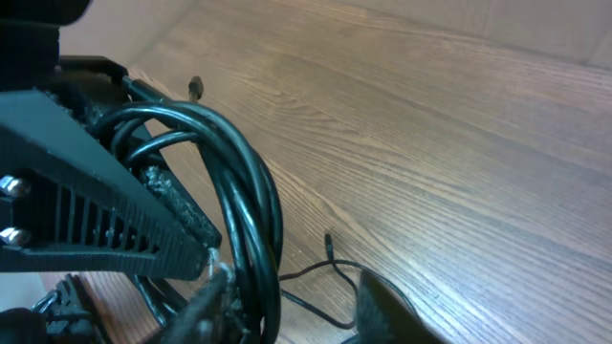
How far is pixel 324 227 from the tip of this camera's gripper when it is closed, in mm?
356

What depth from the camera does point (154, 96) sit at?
123mm

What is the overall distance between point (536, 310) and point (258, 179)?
0.38 metres

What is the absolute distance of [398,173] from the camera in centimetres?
45.0

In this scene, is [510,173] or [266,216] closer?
[266,216]

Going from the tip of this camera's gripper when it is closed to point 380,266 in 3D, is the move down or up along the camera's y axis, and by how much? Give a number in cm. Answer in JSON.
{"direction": "down", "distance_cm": 8.8}

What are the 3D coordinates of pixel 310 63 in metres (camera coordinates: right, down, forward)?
(0.014, -0.212, 0.613)

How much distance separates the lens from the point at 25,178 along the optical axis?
98 mm

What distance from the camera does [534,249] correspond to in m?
0.35

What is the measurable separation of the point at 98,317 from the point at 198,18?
73.0cm

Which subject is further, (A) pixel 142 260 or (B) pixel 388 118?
(B) pixel 388 118

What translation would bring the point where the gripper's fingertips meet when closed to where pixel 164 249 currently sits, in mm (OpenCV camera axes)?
(-47, -8, 10)

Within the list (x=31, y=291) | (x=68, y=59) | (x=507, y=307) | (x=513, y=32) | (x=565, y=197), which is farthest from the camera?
(x=31, y=291)

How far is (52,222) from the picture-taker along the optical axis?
0.11 m

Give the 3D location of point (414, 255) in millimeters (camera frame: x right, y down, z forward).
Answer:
(141, 108, 391)

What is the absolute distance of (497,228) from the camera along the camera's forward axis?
0.38 meters

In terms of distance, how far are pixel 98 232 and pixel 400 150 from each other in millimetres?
422

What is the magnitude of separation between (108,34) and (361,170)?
0.75m

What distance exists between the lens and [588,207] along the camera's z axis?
14.05 inches

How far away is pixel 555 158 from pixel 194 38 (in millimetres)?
788

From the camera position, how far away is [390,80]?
0.53m

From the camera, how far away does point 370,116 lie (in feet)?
1.67

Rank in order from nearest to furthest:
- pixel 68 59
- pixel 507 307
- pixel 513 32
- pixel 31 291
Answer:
pixel 68 59, pixel 507 307, pixel 513 32, pixel 31 291

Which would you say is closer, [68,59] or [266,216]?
[266,216]

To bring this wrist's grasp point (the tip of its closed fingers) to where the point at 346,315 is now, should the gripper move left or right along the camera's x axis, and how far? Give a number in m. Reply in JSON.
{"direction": "right", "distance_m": 0.054}

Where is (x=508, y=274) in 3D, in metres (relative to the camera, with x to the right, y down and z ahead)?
(0.234, 0.119, 0.351)

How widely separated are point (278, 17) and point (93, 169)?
0.72 m
